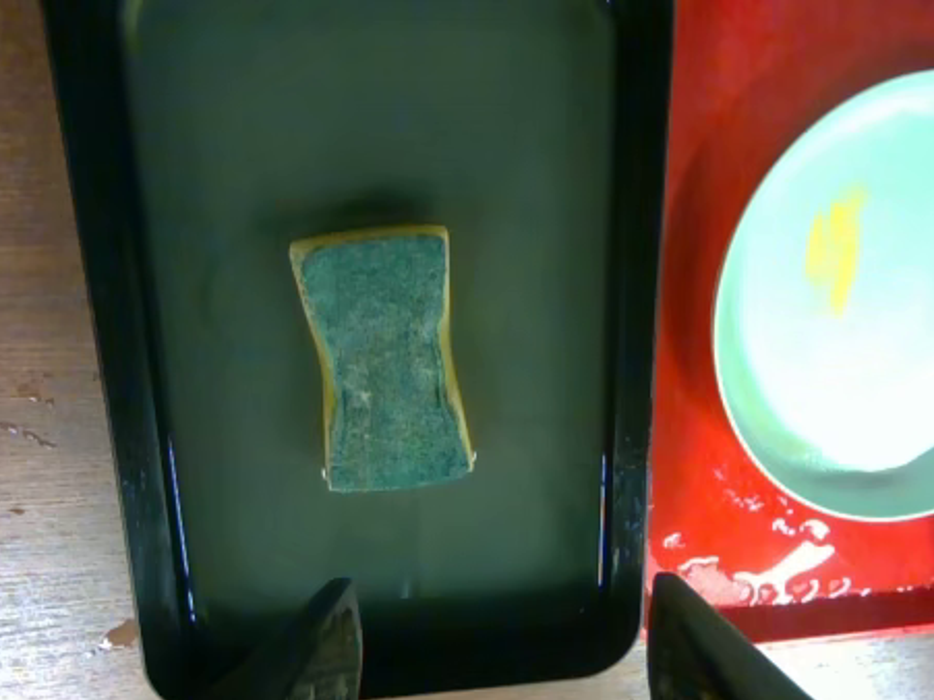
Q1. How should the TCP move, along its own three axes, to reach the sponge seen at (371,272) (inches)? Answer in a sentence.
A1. In gripper coordinates, the offset from the fingertips to the sponge seen at (371,272) is 1.8 inches to the left, 0.1 inches up and 6.0 inches forward.

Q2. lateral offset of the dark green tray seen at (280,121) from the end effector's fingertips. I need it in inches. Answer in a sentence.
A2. Taken left-right from the claw, the dark green tray seen at (280,121) is located 3.2 inches to the left.

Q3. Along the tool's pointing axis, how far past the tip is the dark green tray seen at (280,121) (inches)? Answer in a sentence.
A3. Only counting the approach direction, the dark green tray seen at (280,121) is forward of the fingertip plane by 7.2 inches.

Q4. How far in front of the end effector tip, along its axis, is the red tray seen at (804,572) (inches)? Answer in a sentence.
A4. The approach-axis offset between the TCP and the red tray seen at (804,572) is 6.9 inches.

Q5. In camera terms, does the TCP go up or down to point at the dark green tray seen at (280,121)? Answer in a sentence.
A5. For pointing at the dark green tray seen at (280,121), the required shift in the wrist image is up.

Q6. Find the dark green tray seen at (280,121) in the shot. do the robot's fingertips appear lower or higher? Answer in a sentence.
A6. In the shot, the robot's fingertips appear lower than the dark green tray seen at (280,121).

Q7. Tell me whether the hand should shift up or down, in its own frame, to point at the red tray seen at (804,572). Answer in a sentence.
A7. In the tool frame, pointing straight at the red tray seen at (804,572) requires the gripper to move down.

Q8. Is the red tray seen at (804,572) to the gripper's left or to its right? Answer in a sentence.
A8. Compared with the jaws, the red tray seen at (804,572) is off to the right.

